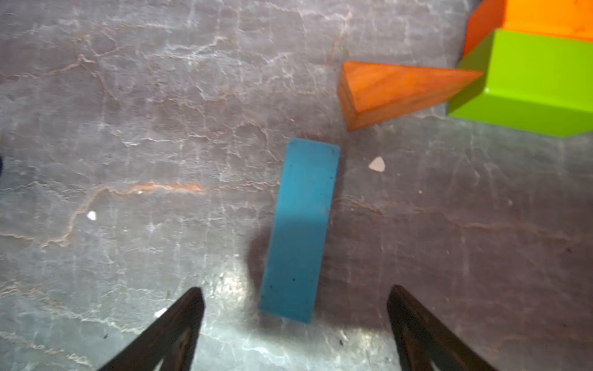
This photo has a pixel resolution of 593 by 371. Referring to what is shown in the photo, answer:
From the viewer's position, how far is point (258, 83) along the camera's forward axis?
13.8cm

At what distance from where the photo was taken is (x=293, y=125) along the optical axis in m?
0.133

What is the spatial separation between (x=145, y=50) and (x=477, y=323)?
10.31 inches

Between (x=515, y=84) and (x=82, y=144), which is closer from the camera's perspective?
(x=515, y=84)

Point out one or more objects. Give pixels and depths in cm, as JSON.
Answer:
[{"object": "reddish wedge", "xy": [395, 91], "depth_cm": 9.8}, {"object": "blue bar", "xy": [302, 230], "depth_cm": 11.2}]

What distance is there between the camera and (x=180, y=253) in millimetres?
133

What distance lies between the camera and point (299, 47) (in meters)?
0.137

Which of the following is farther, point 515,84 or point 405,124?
point 405,124

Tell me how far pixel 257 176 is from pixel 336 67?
81 mm

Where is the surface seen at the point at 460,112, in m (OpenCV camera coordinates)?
(0.093, -0.035, 0.115)

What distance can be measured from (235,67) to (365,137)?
9.6 cm

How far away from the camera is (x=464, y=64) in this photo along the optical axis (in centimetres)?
11.4

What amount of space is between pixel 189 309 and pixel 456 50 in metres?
0.189

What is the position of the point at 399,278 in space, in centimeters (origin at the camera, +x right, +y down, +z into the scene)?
(6.0, 5.1, 11.8)

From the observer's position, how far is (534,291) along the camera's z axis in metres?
0.110

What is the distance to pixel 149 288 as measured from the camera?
134 mm

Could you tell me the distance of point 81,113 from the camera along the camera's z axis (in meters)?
0.150

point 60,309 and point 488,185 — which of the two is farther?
point 60,309
